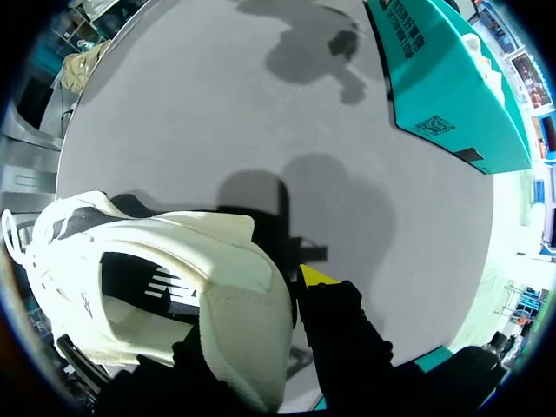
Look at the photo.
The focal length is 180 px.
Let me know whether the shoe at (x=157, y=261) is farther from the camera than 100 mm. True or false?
false
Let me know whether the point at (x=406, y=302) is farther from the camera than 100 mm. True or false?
true
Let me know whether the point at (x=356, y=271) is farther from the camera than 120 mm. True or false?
true
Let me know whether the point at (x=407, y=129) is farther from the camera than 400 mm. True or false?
false
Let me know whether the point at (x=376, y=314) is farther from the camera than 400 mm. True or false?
false
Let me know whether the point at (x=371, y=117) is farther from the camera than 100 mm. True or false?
true
